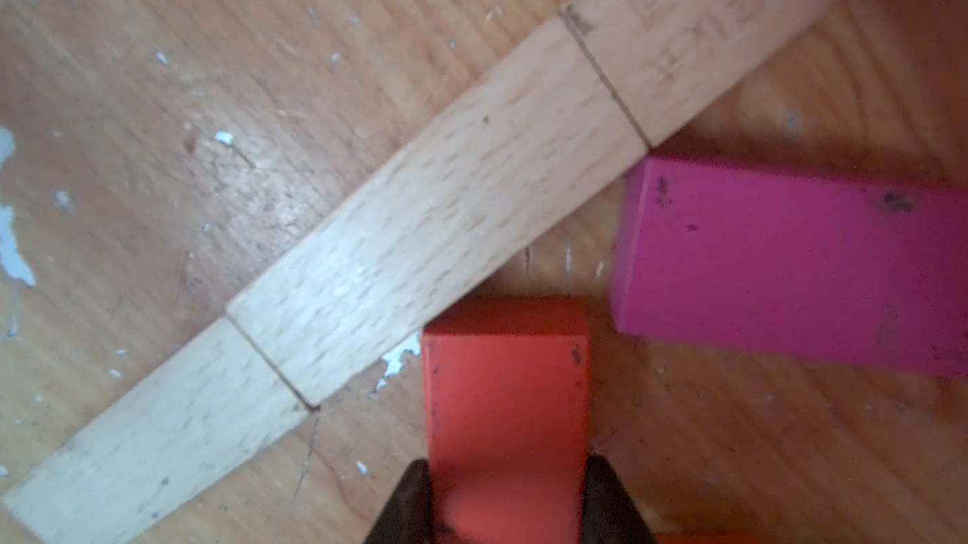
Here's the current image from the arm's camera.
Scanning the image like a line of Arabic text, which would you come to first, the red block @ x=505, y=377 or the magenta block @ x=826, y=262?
The magenta block
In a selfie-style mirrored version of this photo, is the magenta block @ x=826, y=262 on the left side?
Yes
